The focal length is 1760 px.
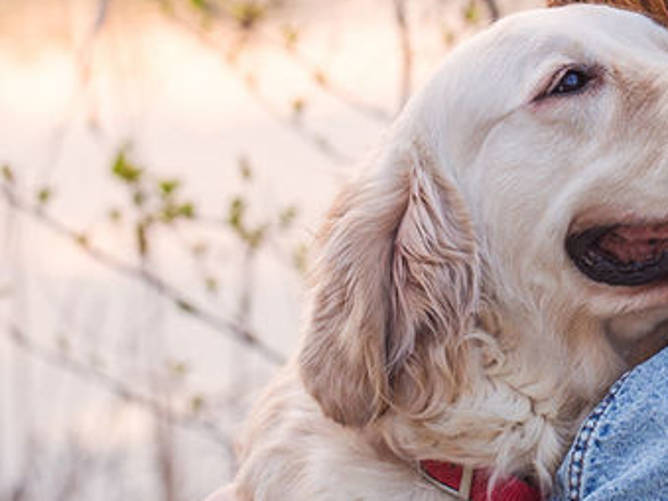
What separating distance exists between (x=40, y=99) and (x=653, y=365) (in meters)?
7.63

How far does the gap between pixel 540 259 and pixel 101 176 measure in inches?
227

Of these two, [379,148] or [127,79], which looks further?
[127,79]

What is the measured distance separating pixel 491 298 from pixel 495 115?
0.26 m

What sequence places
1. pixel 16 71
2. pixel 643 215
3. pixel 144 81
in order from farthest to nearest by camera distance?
pixel 16 71, pixel 144 81, pixel 643 215

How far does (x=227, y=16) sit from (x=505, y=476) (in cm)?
299

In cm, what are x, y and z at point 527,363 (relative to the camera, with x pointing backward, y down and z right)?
(-247, 16, 27)

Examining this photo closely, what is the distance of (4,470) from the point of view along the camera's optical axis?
5621 millimetres

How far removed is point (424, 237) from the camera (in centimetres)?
248

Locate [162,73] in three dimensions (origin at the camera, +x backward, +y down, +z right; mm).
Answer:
(-7725, -766, -739)

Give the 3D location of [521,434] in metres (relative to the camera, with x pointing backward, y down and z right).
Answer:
(-2.44, 0.26, 0.26)

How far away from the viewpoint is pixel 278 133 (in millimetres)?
8101

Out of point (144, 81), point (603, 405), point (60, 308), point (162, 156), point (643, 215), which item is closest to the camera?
point (603, 405)

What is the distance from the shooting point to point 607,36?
7.88 feet

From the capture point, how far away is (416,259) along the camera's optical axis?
97.2 inches

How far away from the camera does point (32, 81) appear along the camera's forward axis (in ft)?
31.2

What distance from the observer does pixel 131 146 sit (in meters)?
3.72

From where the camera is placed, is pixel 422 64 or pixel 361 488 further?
pixel 422 64

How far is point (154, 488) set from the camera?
514 centimetres

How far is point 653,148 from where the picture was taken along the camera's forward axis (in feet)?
7.70

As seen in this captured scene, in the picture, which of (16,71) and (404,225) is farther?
(16,71)

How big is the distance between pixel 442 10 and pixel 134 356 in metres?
1.42

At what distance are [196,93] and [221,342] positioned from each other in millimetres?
2369
